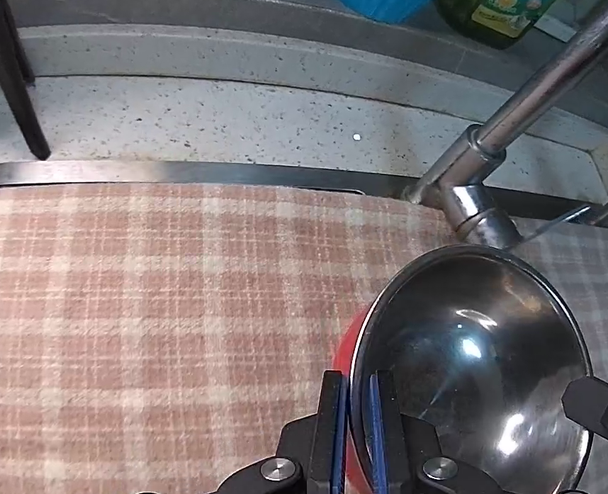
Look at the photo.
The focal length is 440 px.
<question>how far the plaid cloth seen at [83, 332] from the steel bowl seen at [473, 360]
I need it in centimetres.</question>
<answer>Approx. 20.3 centimetres.</answer>
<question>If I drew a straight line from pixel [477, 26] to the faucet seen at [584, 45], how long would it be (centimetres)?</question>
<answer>Approx. 20.7 centimetres.</answer>
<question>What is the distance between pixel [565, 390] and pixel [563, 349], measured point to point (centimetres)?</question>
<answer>Approx. 1.8 centimetres.</answer>
